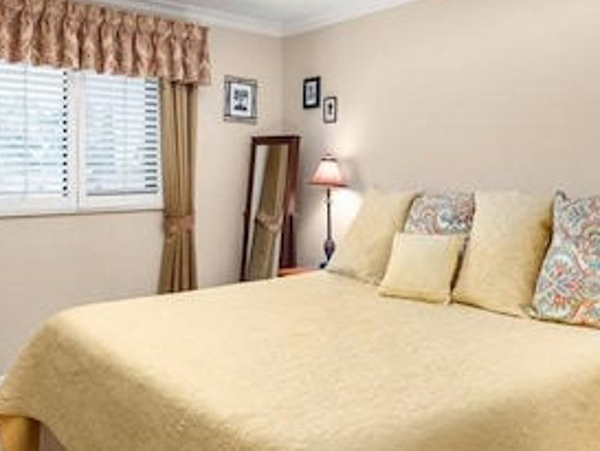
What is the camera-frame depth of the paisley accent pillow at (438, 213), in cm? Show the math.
Edge pixels: (406, 213), (473, 215)
True size across the view ≈ 35.2 cm
Size in pixels = √((473 − 406)² + (215 − 213)²) = 67 px
Focal length ≈ 620 px
Depth = focal length × true size ÷ size in pixels = 620 × 35.2 ÷ 67 = 325.7 cm
